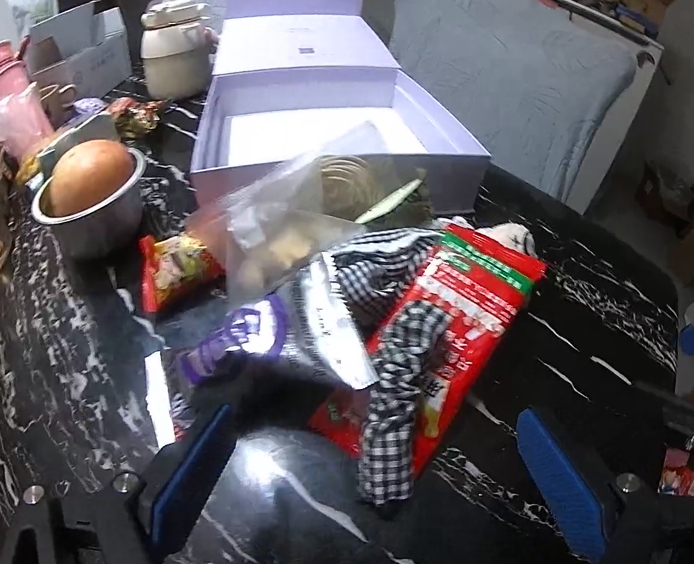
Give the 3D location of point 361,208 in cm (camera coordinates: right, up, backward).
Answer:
(0.9, 4.9, -24.1)

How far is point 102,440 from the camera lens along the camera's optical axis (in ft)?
0.515

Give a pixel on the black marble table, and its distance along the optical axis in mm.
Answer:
(315, 555), 134 mm

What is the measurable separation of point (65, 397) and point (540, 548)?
285 mm

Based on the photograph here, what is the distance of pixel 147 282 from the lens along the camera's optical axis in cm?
20.9

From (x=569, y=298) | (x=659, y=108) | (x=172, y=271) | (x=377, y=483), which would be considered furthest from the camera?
(x=659, y=108)

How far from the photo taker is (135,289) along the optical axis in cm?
22.7

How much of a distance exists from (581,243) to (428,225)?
179 mm

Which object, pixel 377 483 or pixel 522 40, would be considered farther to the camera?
pixel 522 40

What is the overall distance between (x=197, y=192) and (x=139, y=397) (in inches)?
5.33

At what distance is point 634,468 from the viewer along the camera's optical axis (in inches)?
6.21

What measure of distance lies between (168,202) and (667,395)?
35.6cm

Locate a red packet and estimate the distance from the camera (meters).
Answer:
(471, 286), 0.178 meters

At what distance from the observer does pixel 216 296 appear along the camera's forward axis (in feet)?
0.748

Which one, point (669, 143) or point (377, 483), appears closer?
point (377, 483)

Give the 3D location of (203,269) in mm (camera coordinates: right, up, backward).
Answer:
(-90, 8, -217)

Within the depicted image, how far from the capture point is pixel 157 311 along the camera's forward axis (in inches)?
8.52

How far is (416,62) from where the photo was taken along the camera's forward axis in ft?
1.898

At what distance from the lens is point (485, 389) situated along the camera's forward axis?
0.643 ft
